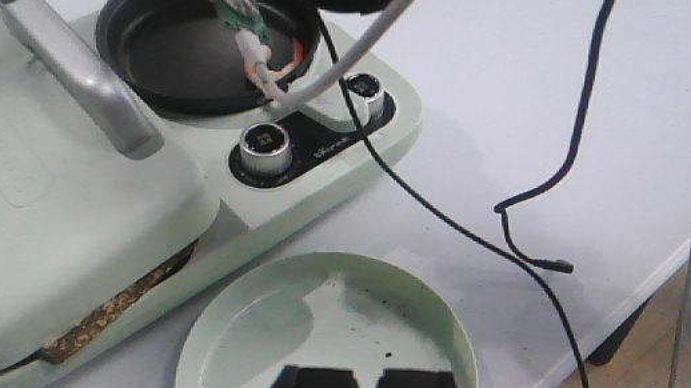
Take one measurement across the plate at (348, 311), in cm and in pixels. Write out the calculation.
True size: about 18.1 cm
Edges: (177, 371), (458, 320)
Size in pixels = sqrt((458 - 177)^2 + (371 - 320)^2) = 286 px
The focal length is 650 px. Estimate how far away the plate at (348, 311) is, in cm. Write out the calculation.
Depth = focal length * true size / size in pixels = 650 * 18.1 / 286 = 41.1 cm
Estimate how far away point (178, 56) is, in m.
0.509
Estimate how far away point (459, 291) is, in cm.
46.7
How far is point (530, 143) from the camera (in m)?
0.551
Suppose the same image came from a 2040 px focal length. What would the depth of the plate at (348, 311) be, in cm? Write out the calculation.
Depth = focal length * true size / size in pixels = 2040 * 18.1 / 286 = 129.1 cm
